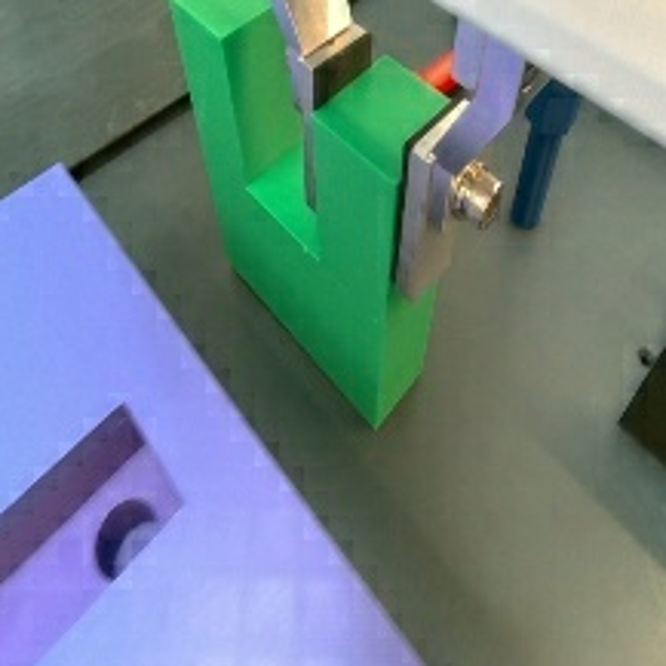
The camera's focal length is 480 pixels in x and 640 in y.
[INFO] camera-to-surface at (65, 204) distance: 7 inches
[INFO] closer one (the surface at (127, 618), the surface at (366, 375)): the surface at (127, 618)
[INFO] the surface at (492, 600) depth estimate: 6 inches
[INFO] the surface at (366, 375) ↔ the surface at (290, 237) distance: 2 inches
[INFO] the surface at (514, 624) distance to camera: 6 inches
